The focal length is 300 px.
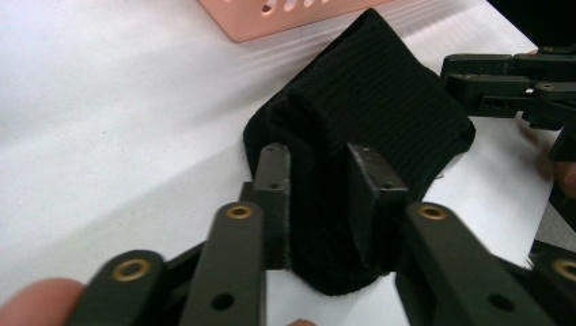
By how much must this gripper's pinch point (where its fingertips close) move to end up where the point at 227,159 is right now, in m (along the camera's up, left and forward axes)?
(0.003, 0.034, 0.008)

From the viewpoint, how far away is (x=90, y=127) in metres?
0.10

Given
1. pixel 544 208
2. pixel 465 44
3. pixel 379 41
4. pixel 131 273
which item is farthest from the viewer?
pixel 465 44

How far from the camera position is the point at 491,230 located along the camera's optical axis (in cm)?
16.3

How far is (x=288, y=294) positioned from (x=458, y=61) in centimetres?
17.4

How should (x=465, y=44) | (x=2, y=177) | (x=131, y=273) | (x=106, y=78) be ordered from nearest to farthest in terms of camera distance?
(x=131, y=273)
(x=2, y=177)
(x=106, y=78)
(x=465, y=44)

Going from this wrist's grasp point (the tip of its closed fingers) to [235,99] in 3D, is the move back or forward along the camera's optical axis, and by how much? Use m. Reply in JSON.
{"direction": "forward", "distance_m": 0.023}

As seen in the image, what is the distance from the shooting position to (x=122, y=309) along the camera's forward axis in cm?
4.8

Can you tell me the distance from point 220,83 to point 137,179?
0.06 meters

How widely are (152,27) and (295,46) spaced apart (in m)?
0.07

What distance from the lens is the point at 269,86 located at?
146 mm

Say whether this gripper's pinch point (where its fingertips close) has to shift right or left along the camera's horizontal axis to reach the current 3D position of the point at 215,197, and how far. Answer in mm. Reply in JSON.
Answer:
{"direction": "left", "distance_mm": 37}

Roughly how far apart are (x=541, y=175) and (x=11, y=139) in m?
0.29

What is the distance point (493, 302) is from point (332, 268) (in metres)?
0.06

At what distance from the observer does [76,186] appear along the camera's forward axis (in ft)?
0.31

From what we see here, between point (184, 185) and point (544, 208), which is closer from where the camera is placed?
point (184, 185)

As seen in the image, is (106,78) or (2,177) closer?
(2,177)

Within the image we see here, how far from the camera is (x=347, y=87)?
0.361ft

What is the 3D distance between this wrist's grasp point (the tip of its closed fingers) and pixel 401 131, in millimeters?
43

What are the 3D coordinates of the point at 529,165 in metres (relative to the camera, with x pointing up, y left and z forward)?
(-0.001, -0.171, 0.208)

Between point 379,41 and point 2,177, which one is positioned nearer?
point 2,177

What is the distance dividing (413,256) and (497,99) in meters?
0.15

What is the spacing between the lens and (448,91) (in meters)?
0.18

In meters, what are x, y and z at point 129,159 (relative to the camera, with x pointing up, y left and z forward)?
(0.001, 0.057, 0.105)

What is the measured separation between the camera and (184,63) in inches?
5.22

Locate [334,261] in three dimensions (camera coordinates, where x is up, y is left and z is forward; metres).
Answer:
(-0.034, -0.016, 0.101)

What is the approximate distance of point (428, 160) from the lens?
13.0 centimetres
